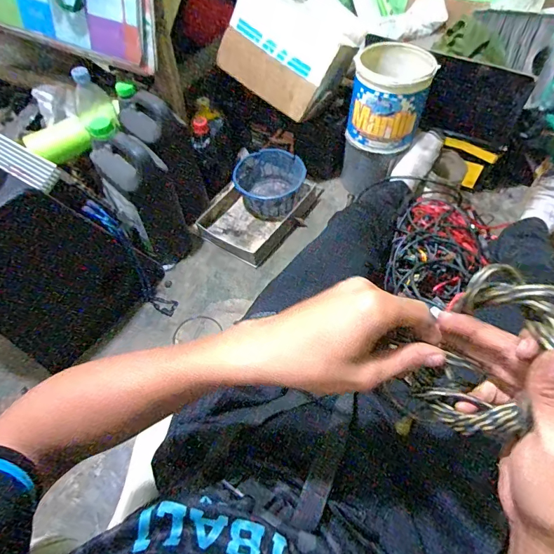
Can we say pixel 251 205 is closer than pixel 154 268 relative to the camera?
No

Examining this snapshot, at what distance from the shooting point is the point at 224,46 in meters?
0.92

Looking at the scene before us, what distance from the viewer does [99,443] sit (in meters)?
0.31

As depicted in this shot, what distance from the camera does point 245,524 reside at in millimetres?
326

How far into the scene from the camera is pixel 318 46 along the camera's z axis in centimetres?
89.1

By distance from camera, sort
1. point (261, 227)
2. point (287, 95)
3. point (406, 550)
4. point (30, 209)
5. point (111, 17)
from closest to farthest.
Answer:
point (406, 550), point (30, 209), point (111, 17), point (287, 95), point (261, 227)

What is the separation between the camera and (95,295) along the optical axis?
2.791 feet

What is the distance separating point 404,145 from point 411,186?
10.7 cm

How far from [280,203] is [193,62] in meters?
0.42

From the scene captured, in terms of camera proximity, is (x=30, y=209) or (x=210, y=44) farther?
(x=210, y=44)

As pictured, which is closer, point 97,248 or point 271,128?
point 97,248

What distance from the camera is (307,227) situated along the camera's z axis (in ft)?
3.47

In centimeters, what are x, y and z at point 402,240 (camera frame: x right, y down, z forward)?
(27.7, -8.0, 85.9)

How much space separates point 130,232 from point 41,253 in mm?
210

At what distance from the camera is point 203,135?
1.01 m

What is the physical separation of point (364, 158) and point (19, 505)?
3.494 ft

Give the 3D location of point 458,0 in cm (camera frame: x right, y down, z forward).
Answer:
(51.2, -78.1, 109.3)

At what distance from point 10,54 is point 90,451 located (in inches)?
50.05

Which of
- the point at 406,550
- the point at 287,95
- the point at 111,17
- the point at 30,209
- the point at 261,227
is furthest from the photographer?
the point at 261,227

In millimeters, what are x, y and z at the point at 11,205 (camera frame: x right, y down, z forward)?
(-424, -114, 619)

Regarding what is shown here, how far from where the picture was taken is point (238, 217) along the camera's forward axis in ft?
3.57

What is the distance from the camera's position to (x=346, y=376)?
0.819 ft

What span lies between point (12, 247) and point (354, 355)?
66.3cm
